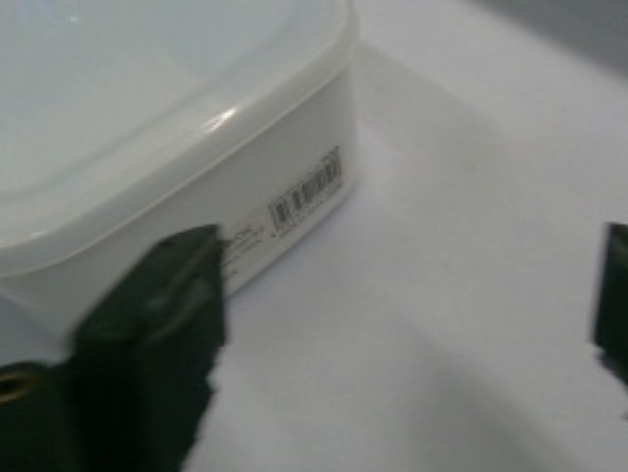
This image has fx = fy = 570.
How far back from the lens is the surface at [621, 267] (centimeters)? Answer: roughly 8.3 centimeters
What's the z-distance of the surface at [183, 254] from the camera (centimeters)? Answer: roughly 9.0 centimeters
From this vantage point, how far off is the surface at [514, 165] (centimeters)? Answer: roughly 18.0 centimeters
Looking at this photo, what's the depth of the surface at [535, 449] (centimeters)? Answer: roughly 13.2 centimeters
